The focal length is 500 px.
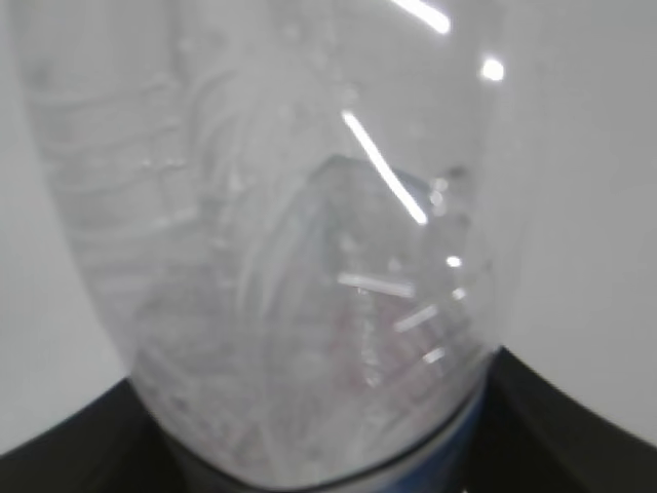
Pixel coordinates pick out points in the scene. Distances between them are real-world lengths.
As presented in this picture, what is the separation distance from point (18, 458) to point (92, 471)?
12 mm

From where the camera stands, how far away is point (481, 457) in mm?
92

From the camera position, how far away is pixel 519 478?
0.075m

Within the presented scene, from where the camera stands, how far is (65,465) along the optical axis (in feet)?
0.209

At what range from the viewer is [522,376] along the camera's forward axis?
0.292ft

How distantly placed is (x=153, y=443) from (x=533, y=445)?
5.6 cm

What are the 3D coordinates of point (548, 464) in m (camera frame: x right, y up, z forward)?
(0.028, -0.031, 0.066)

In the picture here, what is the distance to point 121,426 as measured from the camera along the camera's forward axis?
0.074 metres

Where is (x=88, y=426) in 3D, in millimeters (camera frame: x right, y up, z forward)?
(-36, -29, 75)

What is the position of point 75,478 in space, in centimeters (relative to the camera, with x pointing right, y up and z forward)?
(-3.1, -3.0, 6.1)

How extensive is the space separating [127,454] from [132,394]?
1.7 cm

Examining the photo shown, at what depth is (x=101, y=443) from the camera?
0.229 feet

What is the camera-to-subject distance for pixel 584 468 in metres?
0.062

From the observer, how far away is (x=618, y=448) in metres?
0.068

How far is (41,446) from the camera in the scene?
0.070 m
